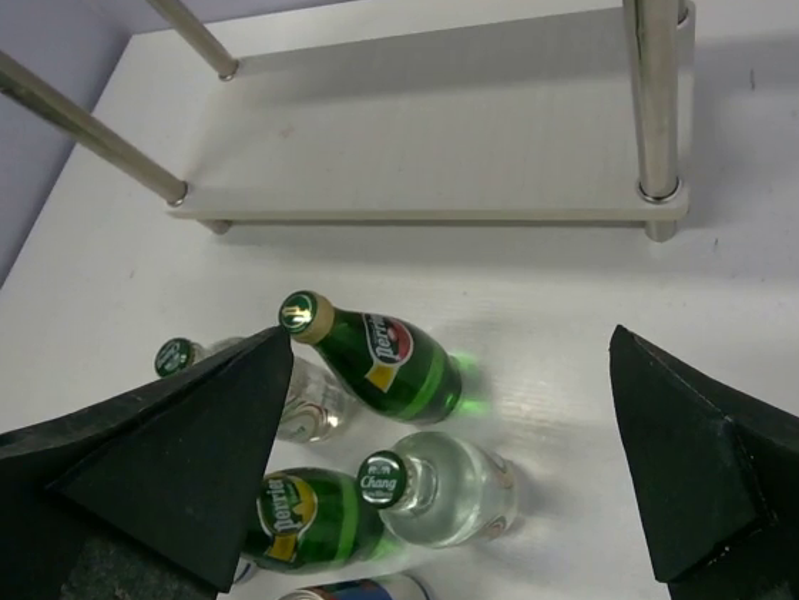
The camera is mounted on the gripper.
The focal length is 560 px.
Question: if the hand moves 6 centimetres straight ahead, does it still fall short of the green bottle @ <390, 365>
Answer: Yes

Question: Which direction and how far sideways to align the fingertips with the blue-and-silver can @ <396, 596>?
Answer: Left by 0.039 metres

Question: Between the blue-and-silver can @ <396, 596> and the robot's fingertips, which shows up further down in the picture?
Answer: The blue-and-silver can @ <396, 596>

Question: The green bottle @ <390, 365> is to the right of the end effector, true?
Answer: No

